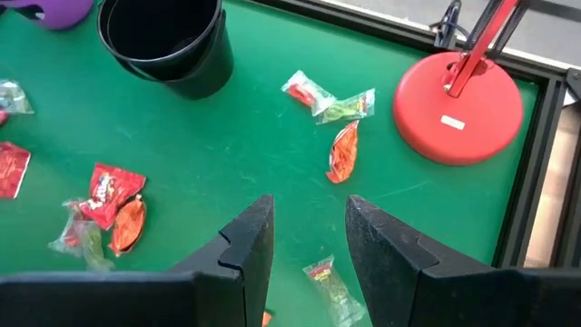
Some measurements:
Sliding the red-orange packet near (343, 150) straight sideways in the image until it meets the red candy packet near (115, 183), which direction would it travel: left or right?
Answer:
left
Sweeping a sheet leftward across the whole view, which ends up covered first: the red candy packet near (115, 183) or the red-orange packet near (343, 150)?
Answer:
the red-orange packet
